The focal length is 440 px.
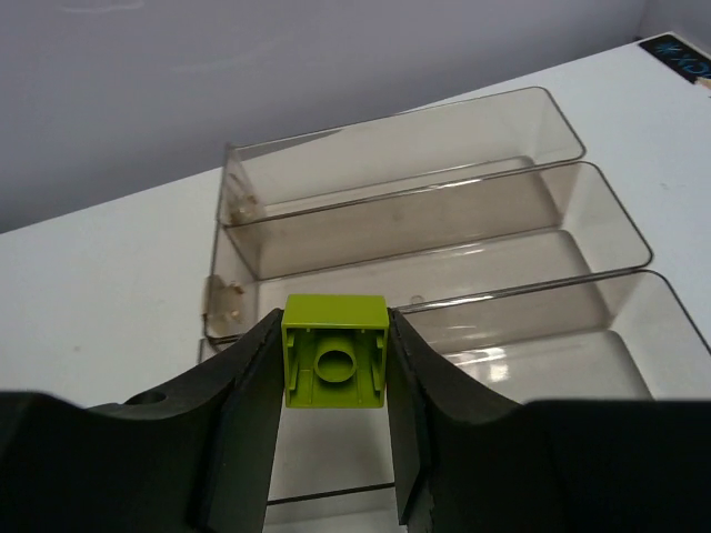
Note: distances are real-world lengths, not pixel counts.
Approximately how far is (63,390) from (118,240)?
0.438 ft

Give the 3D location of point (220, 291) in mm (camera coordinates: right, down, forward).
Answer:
(-80, 11, 257)

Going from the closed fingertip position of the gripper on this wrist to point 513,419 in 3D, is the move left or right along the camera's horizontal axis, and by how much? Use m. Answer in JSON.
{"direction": "right", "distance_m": 0.021}

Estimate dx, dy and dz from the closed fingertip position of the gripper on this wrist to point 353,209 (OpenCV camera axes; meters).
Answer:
(0.005, -0.055, 0.115)

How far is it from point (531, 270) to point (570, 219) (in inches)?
1.75

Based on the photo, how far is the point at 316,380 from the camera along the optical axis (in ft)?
0.463

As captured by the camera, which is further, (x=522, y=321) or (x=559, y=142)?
(x=559, y=142)

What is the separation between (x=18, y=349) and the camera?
0.320 m

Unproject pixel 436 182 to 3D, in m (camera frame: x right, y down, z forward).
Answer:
(0.063, -0.072, 0.345)

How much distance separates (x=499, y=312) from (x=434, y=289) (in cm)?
6.5

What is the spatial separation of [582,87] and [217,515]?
1.440 feet

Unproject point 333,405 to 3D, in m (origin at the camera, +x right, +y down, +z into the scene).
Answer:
(-0.007, 0.042, 0.139)

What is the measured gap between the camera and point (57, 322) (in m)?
0.329

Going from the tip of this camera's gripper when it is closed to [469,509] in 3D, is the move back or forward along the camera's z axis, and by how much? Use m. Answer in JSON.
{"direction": "back", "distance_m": 0.096}

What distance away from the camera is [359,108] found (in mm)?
433

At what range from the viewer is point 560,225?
298 millimetres

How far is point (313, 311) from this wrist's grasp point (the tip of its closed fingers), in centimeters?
1.7

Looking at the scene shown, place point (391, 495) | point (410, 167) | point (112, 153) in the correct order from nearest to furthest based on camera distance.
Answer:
1. point (391, 495)
2. point (410, 167)
3. point (112, 153)

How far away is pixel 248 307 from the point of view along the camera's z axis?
0.285 meters

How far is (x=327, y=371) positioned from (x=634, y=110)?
36.7 centimetres

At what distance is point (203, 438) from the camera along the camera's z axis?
0.064 meters

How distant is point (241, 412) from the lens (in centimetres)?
8.4

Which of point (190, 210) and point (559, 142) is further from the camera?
point (190, 210)

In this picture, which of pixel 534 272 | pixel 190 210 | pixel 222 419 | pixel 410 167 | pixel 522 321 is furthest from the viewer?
pixel 190 210

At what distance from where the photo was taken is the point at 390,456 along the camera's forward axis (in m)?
0.232

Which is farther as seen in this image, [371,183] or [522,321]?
[371,183]

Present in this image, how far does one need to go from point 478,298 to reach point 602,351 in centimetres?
9.5
